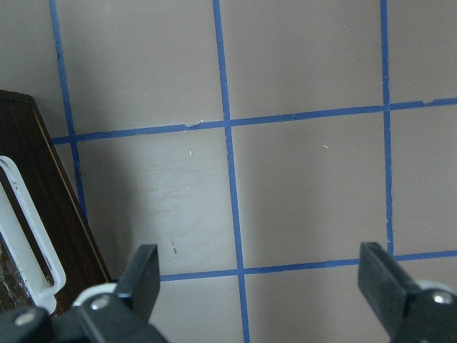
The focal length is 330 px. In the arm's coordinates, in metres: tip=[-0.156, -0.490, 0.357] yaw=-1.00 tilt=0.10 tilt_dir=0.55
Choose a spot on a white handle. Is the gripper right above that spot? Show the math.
White handle: at (41, 293)
Spot straight below the gripper: (246, 171)
Gap right in the image ≈ -0.224 m
Gap up in the image ≈ -0.113 m
Image right, in the arm's axes = (cos(yaw), sin(yaw)) = (cos(-1.00), sin(-1.00)) = (0.540, -0.841)
Image up, in the arm's axes = (-sin(yaw), cos(yaw)) = (0.841, 0.540)
Move = gap right * image right + gap up * image up = -0.224 * (0.540, -0.841) + (-0.113) * (0.841, 0.540) = (-0.216, 0.127) m
New position = tip + move = (-0.156, -0.490) + (-0.216, 0.127) = (-0.372, -0.363) m
Length of the move = sqrt((-0.216)^2 + 0.127^2) = 0.251 m
Lined up (within 0.02 m)? 0.251 >= 0.02, so no
